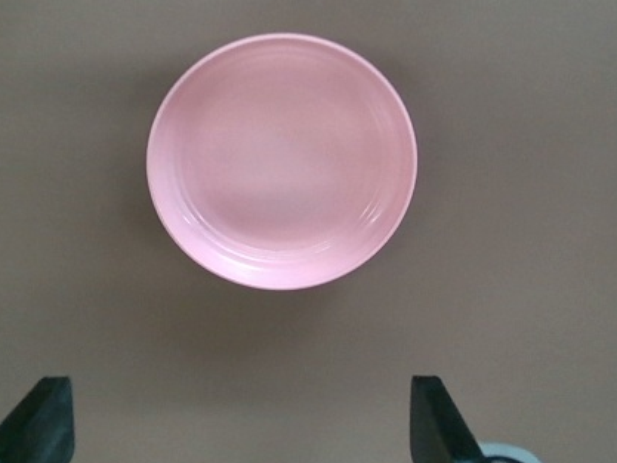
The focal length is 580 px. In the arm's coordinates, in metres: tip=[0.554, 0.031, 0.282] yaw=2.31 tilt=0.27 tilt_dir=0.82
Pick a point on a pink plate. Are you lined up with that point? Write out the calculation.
Pink plate: pixel (283, 144)
Going straight down, the gripper lands at: (256, 121)
Gap right in the picture ≈ 0.020 m
Gap up in the picture ≈ -0.020 m
Picture right, in the arm's axes = (cos(yaw), sin(yaw)) = (cos(2.31), sin(2.31)) = (-0.674, 0.739)
Picture up, in the arm's axes = (-sin(yaw), cos(yaw)) = (-0.739, -0.674)
Move = gap right × picture right + gap up × picture up = 0.020 × (-0.674, 0.739) + (-0.020) × (-0.739, -0.674) = (0.001, 0.028) m
Target = tip + move = (0.554, 0.031) + (0.001, 0.028) = (0.555, 0.059) m
Distance to move = √(0.001² + 0.028²) = 0.028 m
Lined up (within 0.02 m)? 0.028 ≥ 0.02, so no
